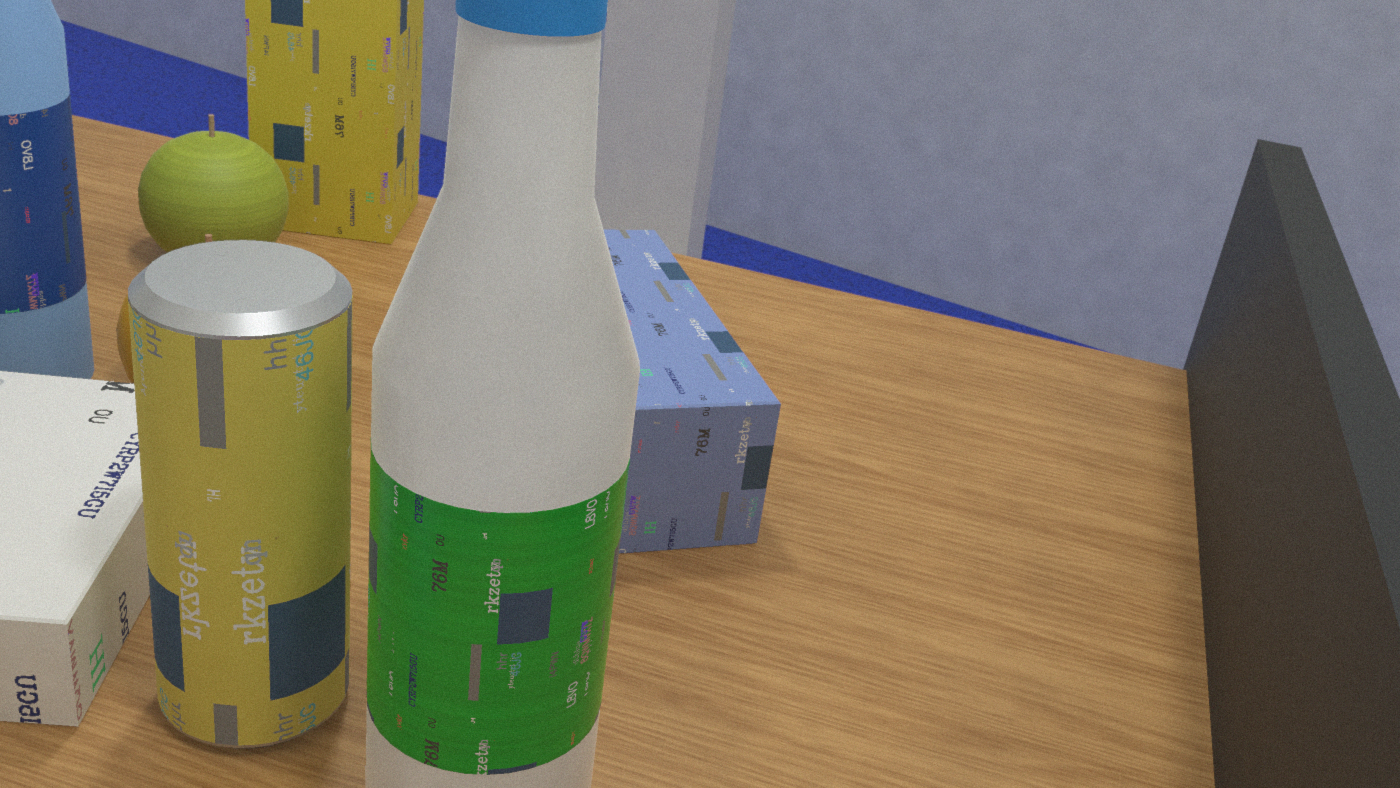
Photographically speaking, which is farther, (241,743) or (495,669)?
(241,743)

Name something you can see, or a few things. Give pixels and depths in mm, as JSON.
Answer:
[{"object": "can", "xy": [246, 486], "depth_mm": 336}]

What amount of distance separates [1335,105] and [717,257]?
4.439 feet

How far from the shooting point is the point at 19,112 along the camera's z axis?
476mm

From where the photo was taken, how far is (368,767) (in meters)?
0.350

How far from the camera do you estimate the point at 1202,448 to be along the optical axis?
0.589 meters

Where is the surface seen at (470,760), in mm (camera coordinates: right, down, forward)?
(-55, 87, 325)

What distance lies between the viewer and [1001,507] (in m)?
0.549

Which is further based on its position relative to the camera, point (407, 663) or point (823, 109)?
point (823, 109)

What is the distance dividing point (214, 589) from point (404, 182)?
406mm

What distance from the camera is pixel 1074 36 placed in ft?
9.288

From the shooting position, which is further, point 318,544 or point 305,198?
point 305,198

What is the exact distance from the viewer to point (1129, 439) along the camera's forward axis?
0.617 m

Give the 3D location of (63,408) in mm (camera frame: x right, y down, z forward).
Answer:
(-213, 5, 456)

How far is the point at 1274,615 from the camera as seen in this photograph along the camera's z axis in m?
0.397

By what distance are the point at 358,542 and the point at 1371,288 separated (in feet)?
8.841

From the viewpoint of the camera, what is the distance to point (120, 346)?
0.507 meters

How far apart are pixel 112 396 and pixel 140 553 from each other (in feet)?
0.243
